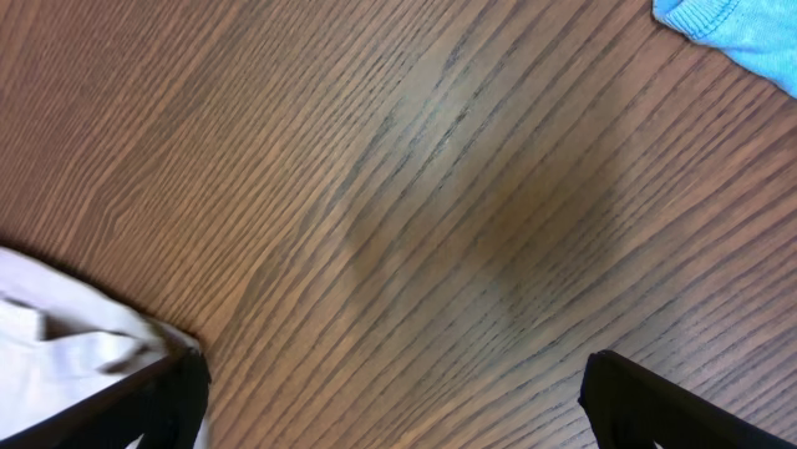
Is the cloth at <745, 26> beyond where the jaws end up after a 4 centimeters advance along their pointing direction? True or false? true
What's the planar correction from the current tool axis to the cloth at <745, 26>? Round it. right: 5 inches, up: 3 inches
